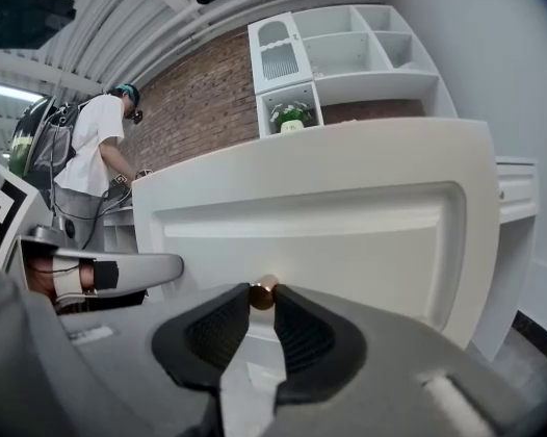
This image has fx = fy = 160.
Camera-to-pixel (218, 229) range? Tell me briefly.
About 12.1 centimetres from the camera.
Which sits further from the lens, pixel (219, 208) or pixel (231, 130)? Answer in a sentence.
That would be pixel (231, 130).
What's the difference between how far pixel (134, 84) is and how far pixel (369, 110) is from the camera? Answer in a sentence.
Pixel (134, 84) is farther by 41.7 centimetres.
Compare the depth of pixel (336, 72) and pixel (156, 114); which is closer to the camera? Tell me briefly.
Should be pixel (336, 72).
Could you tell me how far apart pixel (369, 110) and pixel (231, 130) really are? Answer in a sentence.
They're about 96.1 centimetres apart.
